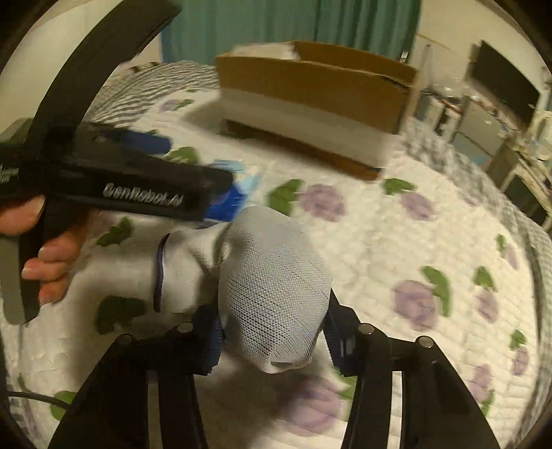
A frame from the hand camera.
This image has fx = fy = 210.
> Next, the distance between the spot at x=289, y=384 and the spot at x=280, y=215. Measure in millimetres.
Straight line: 99 mm.
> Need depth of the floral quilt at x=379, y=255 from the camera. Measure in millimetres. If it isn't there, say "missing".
About 159 mm from the camera.
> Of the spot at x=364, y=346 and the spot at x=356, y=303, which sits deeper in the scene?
That's the spot at x=356, y=303.
